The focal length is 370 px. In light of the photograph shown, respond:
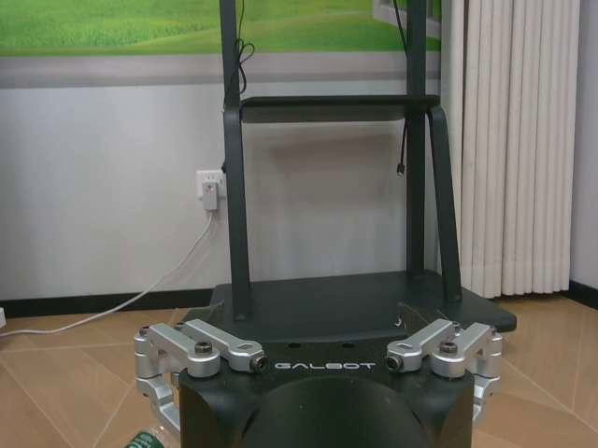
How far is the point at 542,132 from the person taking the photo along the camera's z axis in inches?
40.81

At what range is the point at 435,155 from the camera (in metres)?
0.914

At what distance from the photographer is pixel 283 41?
3.559 ft

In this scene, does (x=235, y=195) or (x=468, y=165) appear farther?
(x=468, y=165)

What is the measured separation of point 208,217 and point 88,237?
376 millimetres

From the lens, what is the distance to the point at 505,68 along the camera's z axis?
3.311 ft

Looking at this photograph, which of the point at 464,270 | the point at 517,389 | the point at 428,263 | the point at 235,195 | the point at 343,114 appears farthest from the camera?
the point at 428,263

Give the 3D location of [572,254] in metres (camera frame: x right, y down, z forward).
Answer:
(0.852, 0.085, 1.112)

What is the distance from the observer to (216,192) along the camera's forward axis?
3.623 ft

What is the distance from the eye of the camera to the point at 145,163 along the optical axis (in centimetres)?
110.2

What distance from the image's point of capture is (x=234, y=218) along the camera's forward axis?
848mm

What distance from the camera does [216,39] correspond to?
106.8 centimetres

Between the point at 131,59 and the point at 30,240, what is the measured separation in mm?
628

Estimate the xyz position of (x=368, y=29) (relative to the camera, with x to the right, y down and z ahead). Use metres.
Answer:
(0.223, -0.599, 1.100)

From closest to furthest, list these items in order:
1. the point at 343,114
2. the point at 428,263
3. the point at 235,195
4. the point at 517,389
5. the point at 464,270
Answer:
the point at 517,389, the point at 235,195, the point at 343,114, the point at 464,270, the point at 428,263

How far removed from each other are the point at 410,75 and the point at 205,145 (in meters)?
0.632

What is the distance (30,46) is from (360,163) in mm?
1015

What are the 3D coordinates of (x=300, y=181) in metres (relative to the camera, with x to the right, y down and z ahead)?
(0.017, -0.142, 1.150)

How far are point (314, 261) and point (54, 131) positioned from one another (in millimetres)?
875

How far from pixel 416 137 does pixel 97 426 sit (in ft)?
3.301

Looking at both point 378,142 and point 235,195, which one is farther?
point 378,142

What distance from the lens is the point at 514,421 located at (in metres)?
0.606

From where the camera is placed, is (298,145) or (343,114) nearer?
(343,114)
